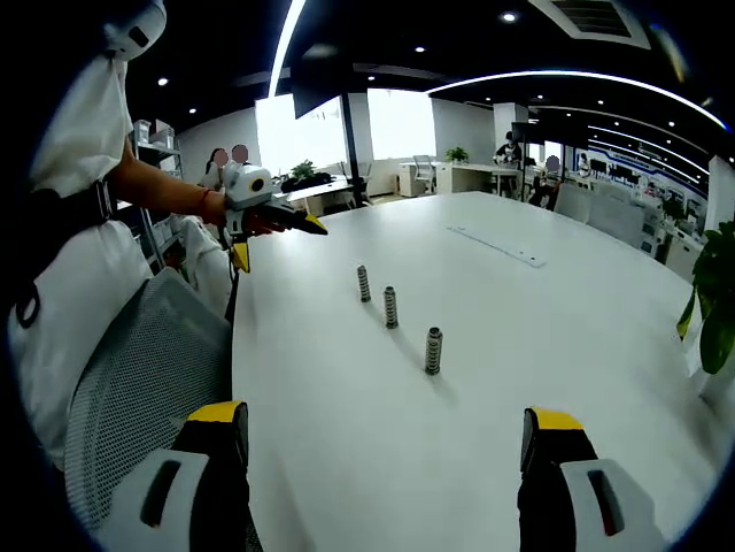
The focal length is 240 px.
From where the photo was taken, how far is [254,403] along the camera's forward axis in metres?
0.23

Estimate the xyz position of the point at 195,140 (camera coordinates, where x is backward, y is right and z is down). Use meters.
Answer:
(-2.792, -3.291, -2.776)

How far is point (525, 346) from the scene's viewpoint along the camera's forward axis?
0.27 meters

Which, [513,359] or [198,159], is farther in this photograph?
[198,159]

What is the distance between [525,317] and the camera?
31.3cm

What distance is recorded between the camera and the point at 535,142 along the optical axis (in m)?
2.55

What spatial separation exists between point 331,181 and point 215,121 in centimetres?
314.5

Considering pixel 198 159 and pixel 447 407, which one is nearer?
pixel 447 407

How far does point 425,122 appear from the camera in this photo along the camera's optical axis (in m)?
4.42

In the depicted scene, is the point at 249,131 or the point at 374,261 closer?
the point at 374,261

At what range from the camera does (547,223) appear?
70.2 centimetres

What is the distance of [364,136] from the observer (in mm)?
4160

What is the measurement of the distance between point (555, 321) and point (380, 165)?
5.10 metres

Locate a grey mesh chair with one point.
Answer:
(138, 368)

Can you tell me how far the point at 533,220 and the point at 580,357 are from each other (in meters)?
0.68

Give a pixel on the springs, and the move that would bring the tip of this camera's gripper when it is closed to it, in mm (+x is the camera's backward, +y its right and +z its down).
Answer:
[432, 351], offset (-111, 50, -5)

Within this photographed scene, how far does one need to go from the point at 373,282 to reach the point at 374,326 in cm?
12.1

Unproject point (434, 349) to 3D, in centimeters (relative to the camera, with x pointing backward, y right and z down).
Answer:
(-23.5, 5.6, 5.4)

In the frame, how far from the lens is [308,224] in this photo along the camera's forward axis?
1.321 ft
